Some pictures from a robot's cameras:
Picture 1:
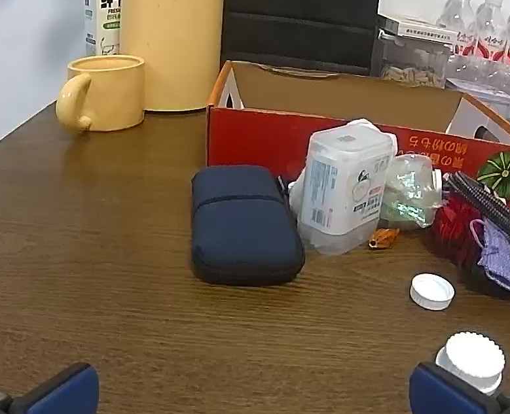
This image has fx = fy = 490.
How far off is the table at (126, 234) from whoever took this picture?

35.8 cm.

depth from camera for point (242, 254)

30.5 cm.

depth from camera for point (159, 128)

57.9 cm.

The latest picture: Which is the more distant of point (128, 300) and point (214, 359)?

Point (128, 300).

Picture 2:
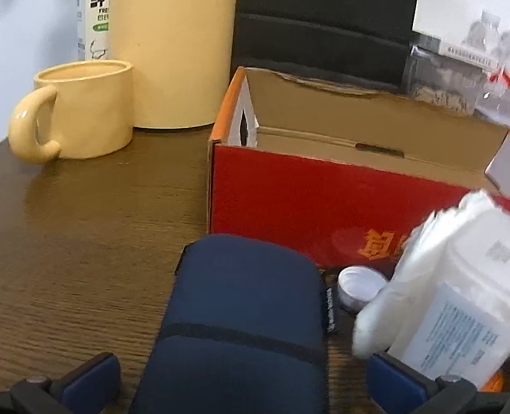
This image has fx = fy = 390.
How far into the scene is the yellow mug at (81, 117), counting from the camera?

30.7 cm.

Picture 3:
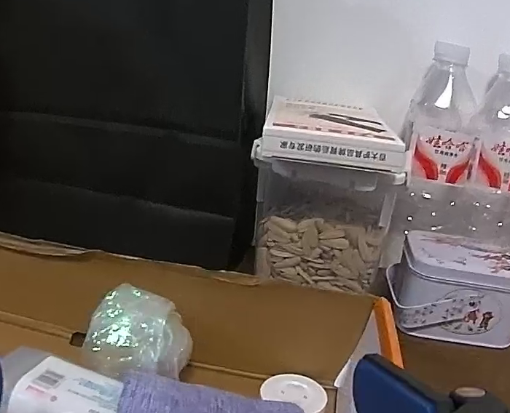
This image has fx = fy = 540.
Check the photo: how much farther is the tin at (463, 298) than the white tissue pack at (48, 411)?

20.4 cm.

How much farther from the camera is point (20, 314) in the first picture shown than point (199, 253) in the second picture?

9.3 cm.

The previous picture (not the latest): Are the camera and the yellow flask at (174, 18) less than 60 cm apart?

Yes.

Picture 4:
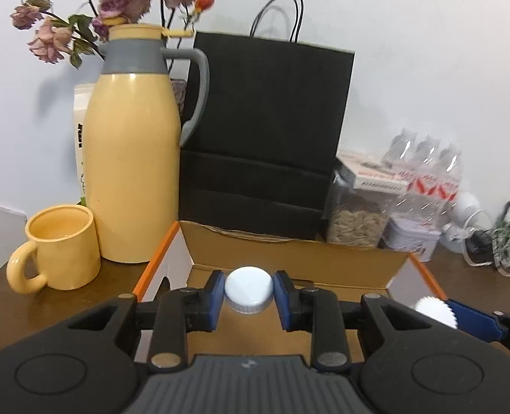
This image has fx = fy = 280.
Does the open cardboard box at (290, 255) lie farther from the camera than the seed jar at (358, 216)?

No.

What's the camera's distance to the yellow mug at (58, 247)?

26.2 cm.

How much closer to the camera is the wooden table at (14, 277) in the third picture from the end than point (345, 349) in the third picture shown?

13.0 cm.

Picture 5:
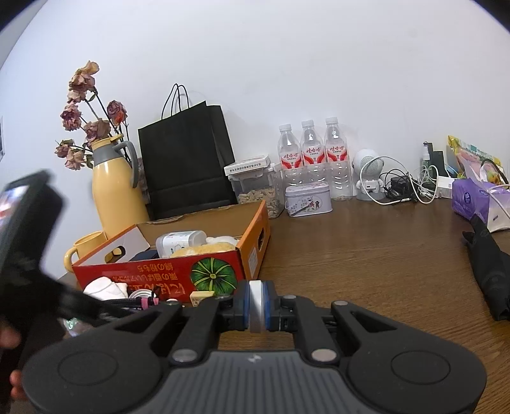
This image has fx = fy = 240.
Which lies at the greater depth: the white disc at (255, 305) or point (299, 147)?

Point (299, 147).

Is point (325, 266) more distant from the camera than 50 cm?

No.

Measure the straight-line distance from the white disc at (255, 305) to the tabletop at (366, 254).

26.7 cm.

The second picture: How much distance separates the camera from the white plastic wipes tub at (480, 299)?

10.0 cm.

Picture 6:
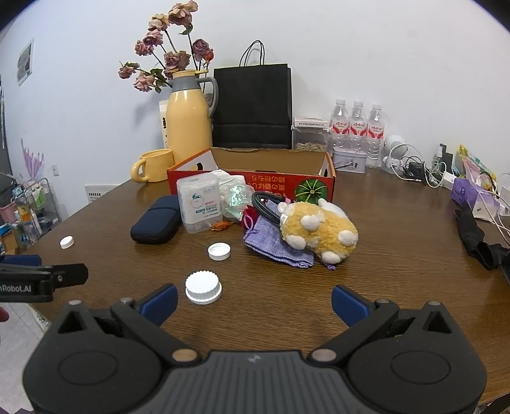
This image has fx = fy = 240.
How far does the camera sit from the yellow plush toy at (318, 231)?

27.2 cm.

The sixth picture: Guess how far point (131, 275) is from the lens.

28.4 cm.

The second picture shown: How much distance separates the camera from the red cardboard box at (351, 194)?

19.4 cm.

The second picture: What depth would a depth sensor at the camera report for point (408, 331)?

12.3 cm.

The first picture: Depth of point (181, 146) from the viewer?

52.7 cm.

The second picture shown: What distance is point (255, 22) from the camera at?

47.8 cm.

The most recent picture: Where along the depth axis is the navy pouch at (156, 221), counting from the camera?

35.8 cm.

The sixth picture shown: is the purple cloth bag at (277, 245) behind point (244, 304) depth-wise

Yes.

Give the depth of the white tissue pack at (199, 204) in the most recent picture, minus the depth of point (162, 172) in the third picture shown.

-8.5 cm.

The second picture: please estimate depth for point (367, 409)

14.5 cm.

